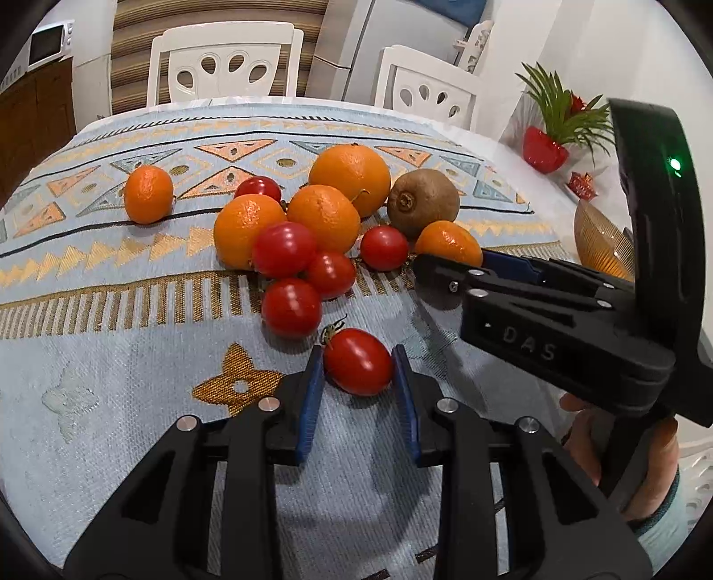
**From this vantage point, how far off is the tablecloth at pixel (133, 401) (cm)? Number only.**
8.6

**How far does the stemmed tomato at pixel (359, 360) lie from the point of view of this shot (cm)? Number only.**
10.9

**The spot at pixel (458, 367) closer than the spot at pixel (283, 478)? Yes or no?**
no

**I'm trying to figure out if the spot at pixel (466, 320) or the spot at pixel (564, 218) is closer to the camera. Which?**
spot at pixel (466, 320)

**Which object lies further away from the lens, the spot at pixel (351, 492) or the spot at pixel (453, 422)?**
spot at pixel (351, 492)

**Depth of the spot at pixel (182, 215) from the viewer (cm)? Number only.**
16.1

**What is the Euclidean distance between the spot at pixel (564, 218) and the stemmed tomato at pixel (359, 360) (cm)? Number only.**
55.7

